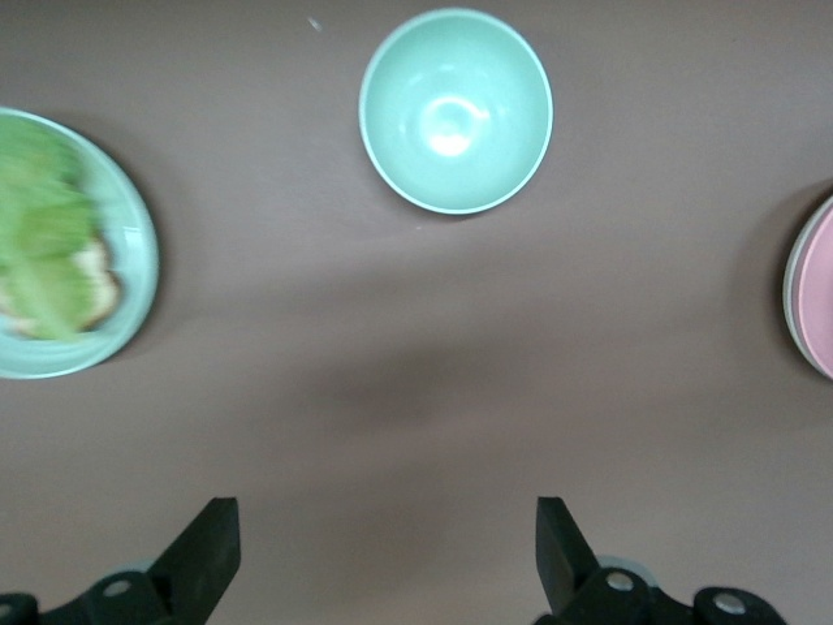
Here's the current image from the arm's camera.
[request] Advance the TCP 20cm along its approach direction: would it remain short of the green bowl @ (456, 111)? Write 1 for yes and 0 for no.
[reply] 1
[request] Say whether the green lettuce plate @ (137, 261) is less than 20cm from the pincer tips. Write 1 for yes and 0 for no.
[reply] 0
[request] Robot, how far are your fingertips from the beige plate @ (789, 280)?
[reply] 42.5cm
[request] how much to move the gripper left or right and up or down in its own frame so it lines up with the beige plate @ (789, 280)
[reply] Right by 32.3cm; up by 7.1cm
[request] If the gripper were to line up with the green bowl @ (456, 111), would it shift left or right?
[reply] Right
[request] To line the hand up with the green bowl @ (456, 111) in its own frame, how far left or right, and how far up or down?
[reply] Right by 3.7cm; up by 20.1cm
